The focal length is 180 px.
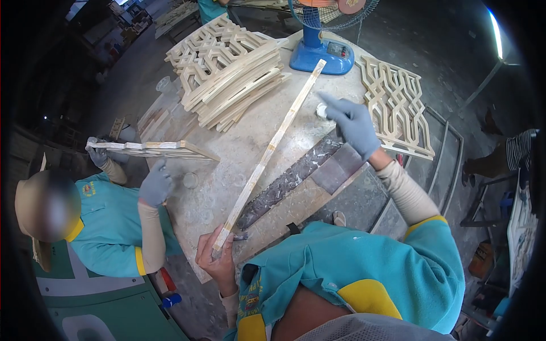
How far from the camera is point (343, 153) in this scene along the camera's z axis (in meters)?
0.561

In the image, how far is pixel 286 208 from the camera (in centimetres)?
58.1

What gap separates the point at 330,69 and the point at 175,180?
0.841 m

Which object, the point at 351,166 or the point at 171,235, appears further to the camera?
the point at 171,235

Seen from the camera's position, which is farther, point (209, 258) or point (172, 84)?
point (172, 84)

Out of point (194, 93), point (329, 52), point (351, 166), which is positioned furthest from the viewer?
point (329, 52)

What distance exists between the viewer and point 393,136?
1.637 ft

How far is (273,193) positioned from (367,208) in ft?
3.384

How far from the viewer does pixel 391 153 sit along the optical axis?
1.270 metres

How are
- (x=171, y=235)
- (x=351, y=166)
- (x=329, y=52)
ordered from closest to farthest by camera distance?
(x=351, y=166), (x=329, y=52), (x=171, y=235)

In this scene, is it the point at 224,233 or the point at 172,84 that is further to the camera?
the point at 172,84

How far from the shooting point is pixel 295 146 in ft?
2.019

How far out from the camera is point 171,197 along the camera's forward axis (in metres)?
0.684

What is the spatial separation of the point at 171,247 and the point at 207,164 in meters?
1.486

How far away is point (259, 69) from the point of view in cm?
49.8

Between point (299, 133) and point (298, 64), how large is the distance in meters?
0.330

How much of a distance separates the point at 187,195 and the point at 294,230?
0.477 metres

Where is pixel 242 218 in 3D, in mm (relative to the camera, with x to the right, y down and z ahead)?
(-122, 161, 605)

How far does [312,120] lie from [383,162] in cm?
39.6

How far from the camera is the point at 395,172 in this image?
0.884ft

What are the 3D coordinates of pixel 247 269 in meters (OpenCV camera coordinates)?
(-0.053, 0.173, 0.279)

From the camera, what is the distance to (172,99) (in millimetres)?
792

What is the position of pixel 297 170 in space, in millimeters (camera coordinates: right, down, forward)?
(72, -12, 596)
